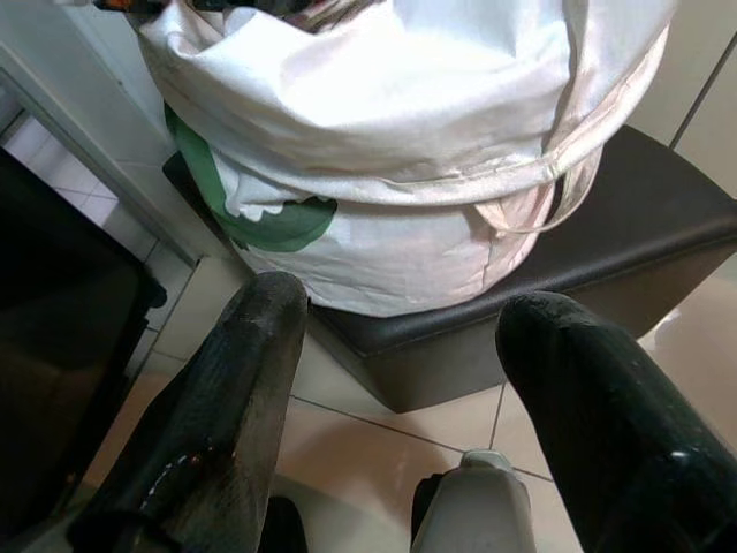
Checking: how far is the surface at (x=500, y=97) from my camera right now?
8.8 inches
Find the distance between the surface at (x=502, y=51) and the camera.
8.2 inches
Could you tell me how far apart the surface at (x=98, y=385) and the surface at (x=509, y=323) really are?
34.9 inches
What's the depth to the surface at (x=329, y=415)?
27.9 inches
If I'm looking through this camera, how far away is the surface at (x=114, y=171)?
29.4 inches
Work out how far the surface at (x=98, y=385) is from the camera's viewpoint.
31.8 inches
